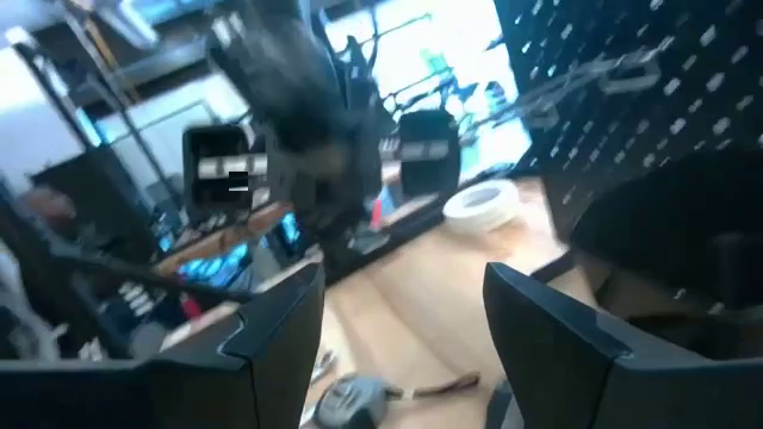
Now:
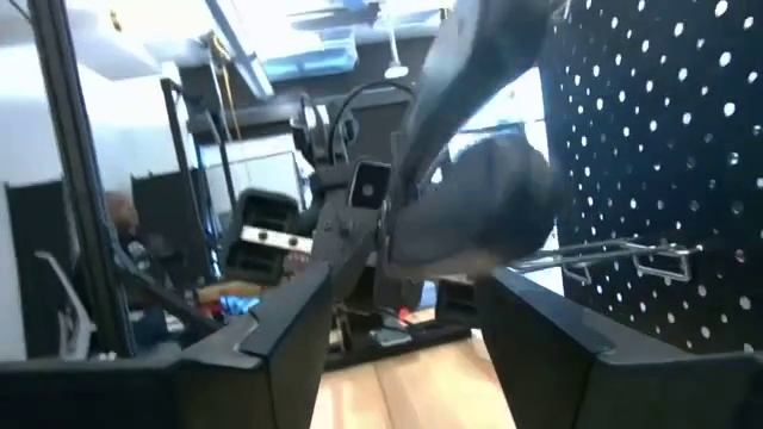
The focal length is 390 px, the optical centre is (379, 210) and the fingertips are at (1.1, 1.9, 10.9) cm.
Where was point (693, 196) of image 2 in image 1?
out of view
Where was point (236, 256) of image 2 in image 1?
[201, 193]
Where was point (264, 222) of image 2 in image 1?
[216, 152]
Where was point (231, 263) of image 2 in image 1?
[200, 201]
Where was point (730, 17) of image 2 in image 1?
out of view
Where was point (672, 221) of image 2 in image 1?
[634, 29]
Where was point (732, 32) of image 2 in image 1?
out of view
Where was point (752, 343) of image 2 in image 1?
[727, 115]
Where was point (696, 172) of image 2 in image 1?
out of view
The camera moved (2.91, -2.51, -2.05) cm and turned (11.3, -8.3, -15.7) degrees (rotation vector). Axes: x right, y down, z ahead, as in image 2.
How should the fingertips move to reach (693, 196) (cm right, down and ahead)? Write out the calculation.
Same point in image 1: out of view, so can't triangulate
Estimated depth ≈ 26.4 cm
Right of the camera ≈ 21.6 cm
Down from the camera ≈ -1.0 cm
From the fingertips = (right, down, depth) − fingertips = (21.6, -1.0, 26.4) − (1.1, 1.9, 10.9) = (20.5, -2.9, 15.5) cm
If I closed now, would that point be between the fingertips? no
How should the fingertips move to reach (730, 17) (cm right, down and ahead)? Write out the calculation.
Same point in image 1: out of view, so can't triangulate
Estimated depth ≈ 22.0 cm
Right of the camera ≈ 20.1 cm
Down from the camera ≈ -11.0 cm
From the fingertips = (right, down, depth) − fingertips = (20.1, -11.0, 22.0) − (1.1, 1.9, 10.9) = (19.0, -12.9, 11.1) cm
If I closed now, would that point be between the fingertips? no
